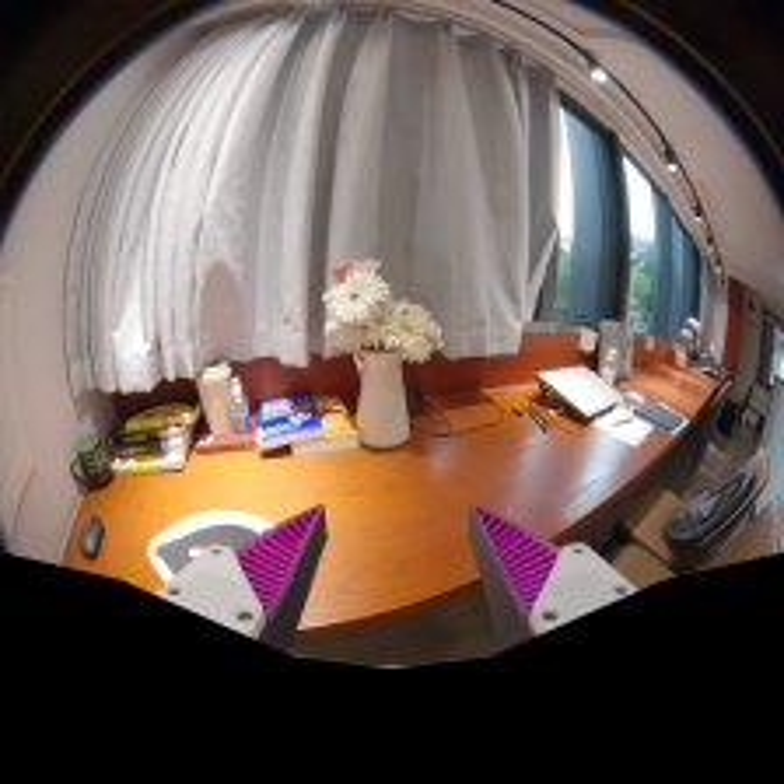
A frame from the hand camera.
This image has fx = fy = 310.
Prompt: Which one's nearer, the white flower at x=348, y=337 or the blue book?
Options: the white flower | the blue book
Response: the white flower

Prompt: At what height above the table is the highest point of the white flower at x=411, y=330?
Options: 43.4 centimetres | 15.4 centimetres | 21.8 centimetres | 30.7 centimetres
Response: 30.7 centimetres

